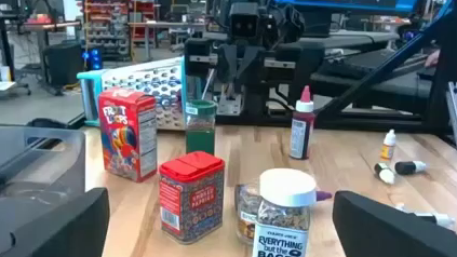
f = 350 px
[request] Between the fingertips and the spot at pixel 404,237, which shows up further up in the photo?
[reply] The fingertips are further up in the photo.
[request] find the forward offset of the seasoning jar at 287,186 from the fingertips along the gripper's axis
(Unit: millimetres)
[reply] Looks like 173 millimetres.
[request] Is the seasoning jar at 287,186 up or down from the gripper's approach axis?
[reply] It's down in the gripper's frame.
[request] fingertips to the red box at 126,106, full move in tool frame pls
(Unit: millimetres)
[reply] Move the gripper 102 millimetres to the left, 65 millimetres down and 387 millimetres forward.
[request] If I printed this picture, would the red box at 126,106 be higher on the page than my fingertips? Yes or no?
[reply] Yes.
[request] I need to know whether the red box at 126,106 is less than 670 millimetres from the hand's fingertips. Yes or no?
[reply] yes
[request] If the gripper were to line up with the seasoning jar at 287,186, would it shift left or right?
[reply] The answer is right.
